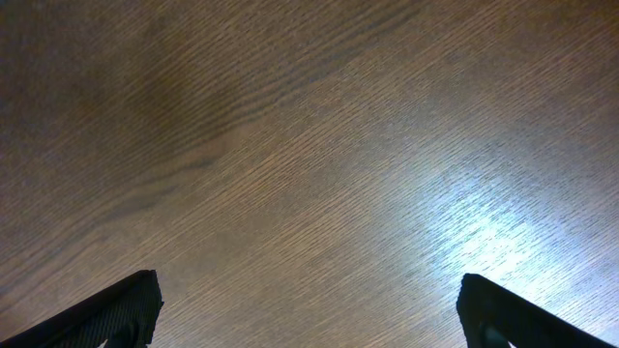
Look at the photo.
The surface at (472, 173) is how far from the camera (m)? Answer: 0.221 metres
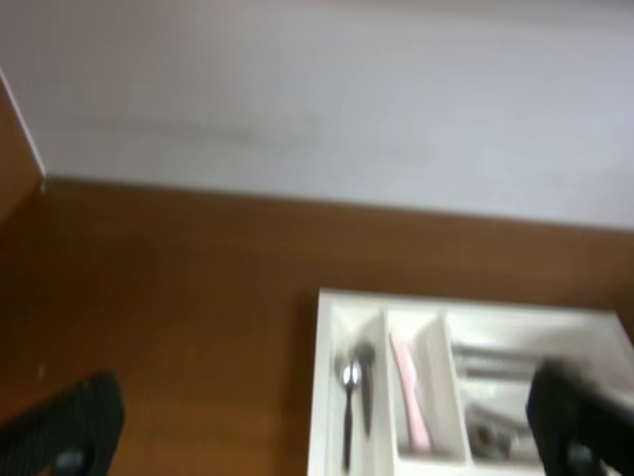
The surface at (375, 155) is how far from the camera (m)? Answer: 0.761 metres
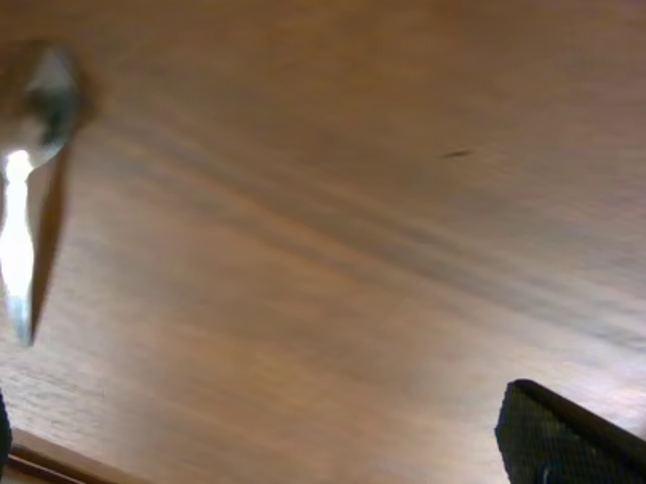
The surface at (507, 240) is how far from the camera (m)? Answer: 0.170 metres
